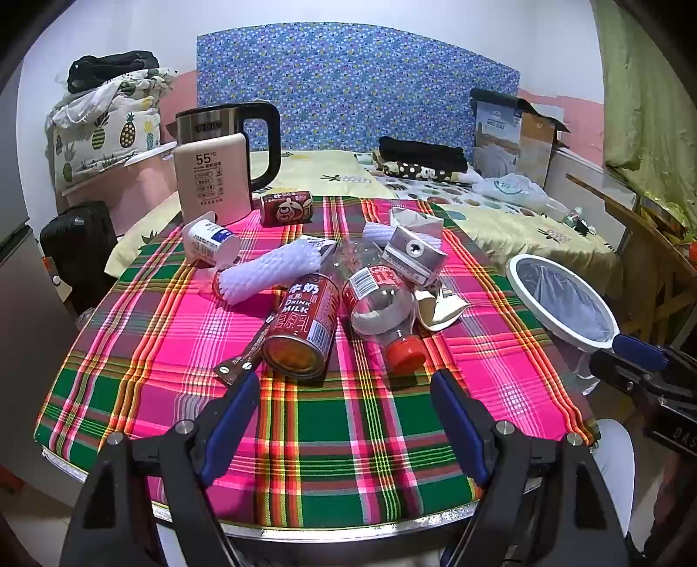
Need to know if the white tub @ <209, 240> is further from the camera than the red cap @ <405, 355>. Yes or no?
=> Yes
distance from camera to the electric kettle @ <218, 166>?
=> About 14.1in
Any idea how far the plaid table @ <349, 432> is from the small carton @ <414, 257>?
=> About 6.0in
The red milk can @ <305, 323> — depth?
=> About 7.6in
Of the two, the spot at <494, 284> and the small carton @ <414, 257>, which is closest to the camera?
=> The small carton @ <414, 257>
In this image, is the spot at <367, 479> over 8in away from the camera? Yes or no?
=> No
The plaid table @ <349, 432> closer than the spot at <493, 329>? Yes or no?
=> Yes
